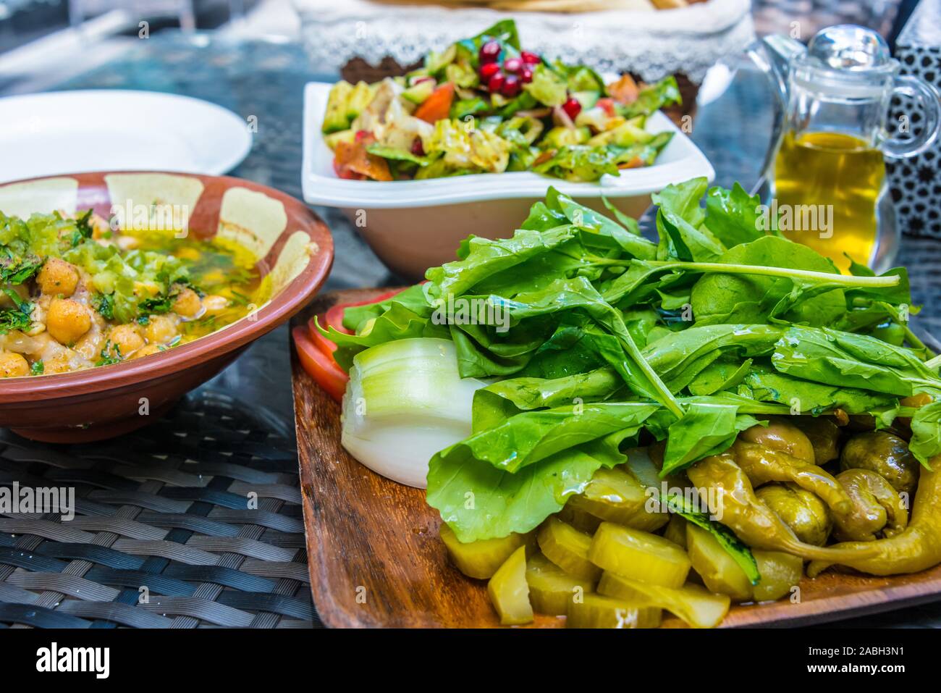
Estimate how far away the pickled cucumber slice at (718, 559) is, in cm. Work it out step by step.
Edges: (686, 524), (751, 599)
Actual span ≈ 3.0 cm
Span in the image = sqrt((751 - 686)^2 + (599 - 524)^2) = 99 px
Focal length ≈ 1150 px
Distance from the camera = focal length * actual span / span in the image = 1150 * 3.0 / 99 = 34.8 cm
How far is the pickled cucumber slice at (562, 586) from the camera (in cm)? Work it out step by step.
Edges: (529, 558), (590, 592)
Actual span ≈ 2.2 cm
Span in the image = sqrt((590 - 529)^2 + (592 - 558)^2) = 70 px
Distance from the camera = focal length * actual span / span in the image = 1150 * 2.2 / 70 = 36.1 cm
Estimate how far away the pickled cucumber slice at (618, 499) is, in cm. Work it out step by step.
Edges: (596, 471), (658, 528)
Actual span ≈ 2.6 cm
Span in the image = sqrt((658 - 596)^2 + (528 - 471)^2) = 84 px
Distance from the camera = focal length * actual span / span in the image = 1150 * 2.6 / 84 = 35.6 cm
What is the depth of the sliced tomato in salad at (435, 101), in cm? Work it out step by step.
Edges: (453, 84), (420, 119)
Actual span ≈ 2.4 cm
Span in the image = sqrt((453 - 420)^2 + (119 - 84)^2) = 48 px
Distance from the camera = focal length * actual span / span in the image = 1150 * 2.4 / 48 = 57.5 cm
